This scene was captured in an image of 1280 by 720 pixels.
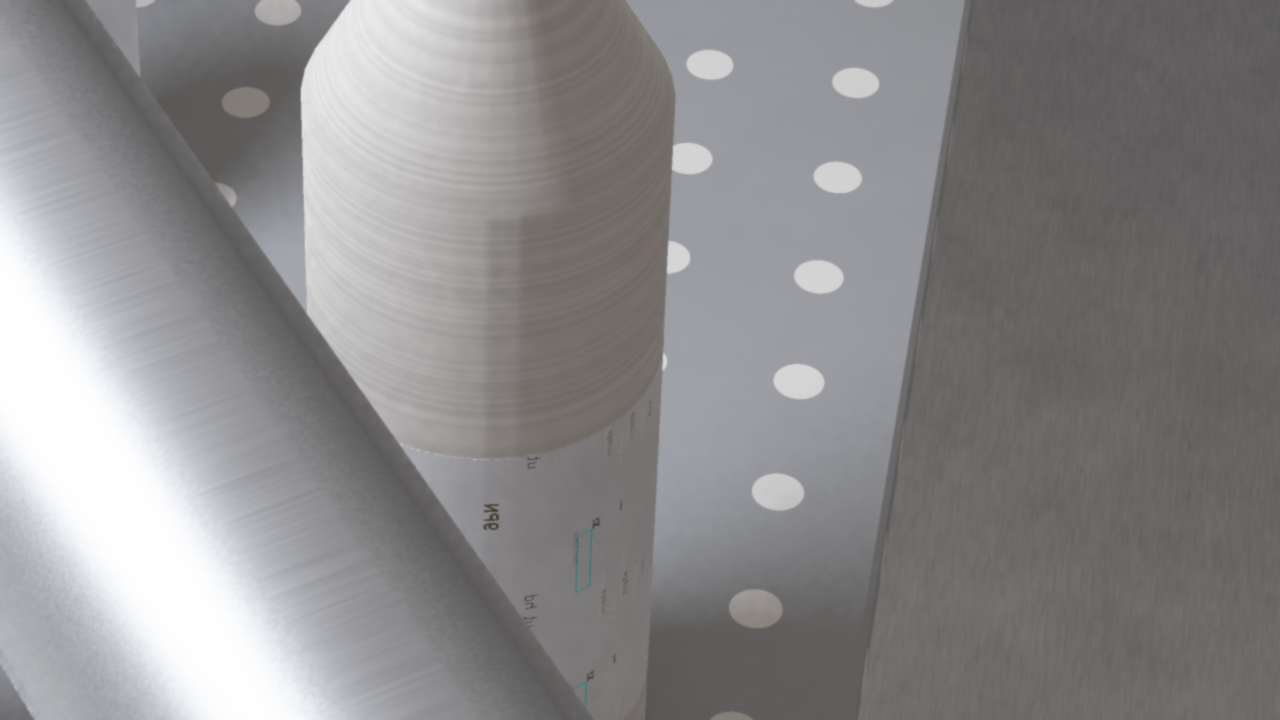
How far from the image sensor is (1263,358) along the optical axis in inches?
102.43

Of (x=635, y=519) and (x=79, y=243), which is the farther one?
(x=635, y=519)

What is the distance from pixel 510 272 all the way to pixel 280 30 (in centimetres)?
42.1

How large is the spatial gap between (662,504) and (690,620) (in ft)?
0.15

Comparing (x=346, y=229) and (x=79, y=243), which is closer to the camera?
(x=79, y=243)

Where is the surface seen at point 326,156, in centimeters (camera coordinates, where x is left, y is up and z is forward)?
(7.2, 4.7, 99.6)

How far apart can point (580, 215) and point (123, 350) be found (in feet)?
1.17

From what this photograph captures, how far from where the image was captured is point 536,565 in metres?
1.06

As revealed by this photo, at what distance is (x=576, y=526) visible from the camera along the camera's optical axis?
3.478ft

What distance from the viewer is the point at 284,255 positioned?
131.8 cm

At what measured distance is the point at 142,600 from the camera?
2.028 ft

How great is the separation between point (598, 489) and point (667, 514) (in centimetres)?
18.7

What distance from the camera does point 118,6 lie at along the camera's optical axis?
124.3 centimetres

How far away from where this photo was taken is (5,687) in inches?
46.65

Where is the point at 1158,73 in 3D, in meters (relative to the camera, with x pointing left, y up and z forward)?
(-0.336, 0.186, 2.797)

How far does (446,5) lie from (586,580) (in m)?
0.17

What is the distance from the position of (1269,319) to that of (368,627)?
6.764 feet

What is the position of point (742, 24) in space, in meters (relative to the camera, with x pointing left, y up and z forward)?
(-0.033, 0.109, 1.408)

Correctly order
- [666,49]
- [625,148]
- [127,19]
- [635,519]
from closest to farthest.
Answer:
[625,148] → [635,519] → [127,19] → [666,49]

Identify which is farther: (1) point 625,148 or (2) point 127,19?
(2) point 127,19

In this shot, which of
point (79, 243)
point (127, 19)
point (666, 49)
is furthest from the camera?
point (666, 49)

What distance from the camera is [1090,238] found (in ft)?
8.78

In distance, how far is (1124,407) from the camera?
2566 mm
